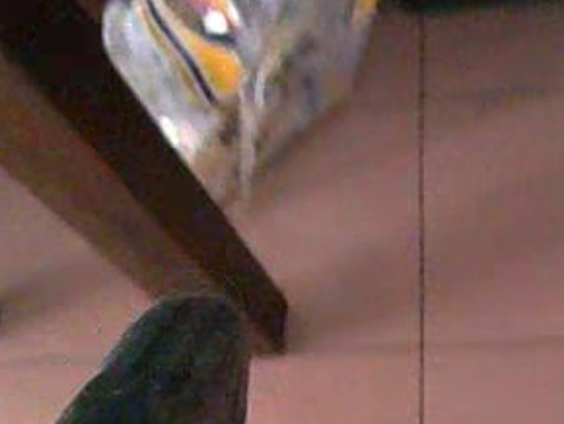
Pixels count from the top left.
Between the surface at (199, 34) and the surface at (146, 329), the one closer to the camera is the surface at (146, 329).
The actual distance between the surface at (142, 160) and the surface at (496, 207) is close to 16.4 in.
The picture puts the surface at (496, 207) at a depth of 31.4 in.
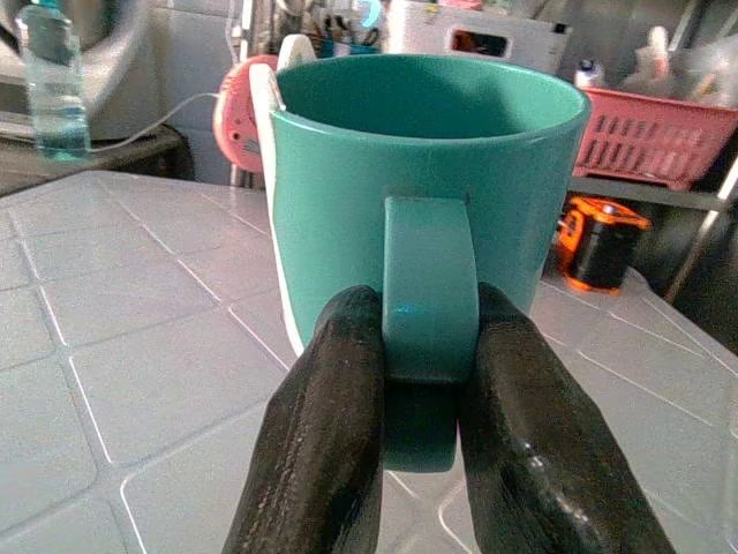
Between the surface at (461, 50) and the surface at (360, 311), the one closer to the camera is the surface at (360, 311).
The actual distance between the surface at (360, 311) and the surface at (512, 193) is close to 1.6 in.
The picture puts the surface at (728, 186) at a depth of 27.1 in.
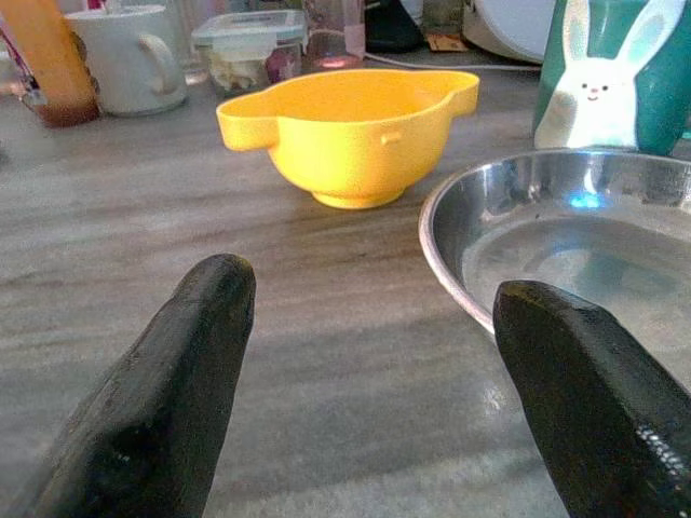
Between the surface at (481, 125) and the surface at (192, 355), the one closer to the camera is the surface at (192, 355).
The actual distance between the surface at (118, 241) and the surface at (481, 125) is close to 10.0 in.
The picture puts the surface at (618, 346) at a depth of 2.7 in.
